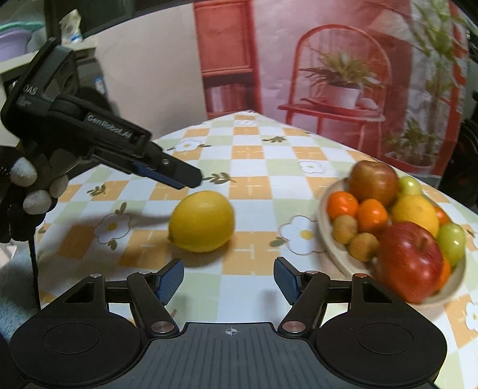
Operator: Centring the dark red apple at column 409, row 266 horizontally in the frame: does it need to travel right or left? Answer in JSON.
Robot: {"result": "left"}
Operator: The dark red apple is where the lemon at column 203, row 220 needs to go. Does it have to move closer to the camera or farther from the camera? Answer in JSON.
Robot: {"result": "closer"}
Operator: Which way must the dark red apple move to reach the lemon, left or right? Answer in JSON.
Robot: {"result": "left"}
Operator: Is the lemon too wide relative to a 27mm gripper opening? Answer in JSON.
Robot: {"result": true}
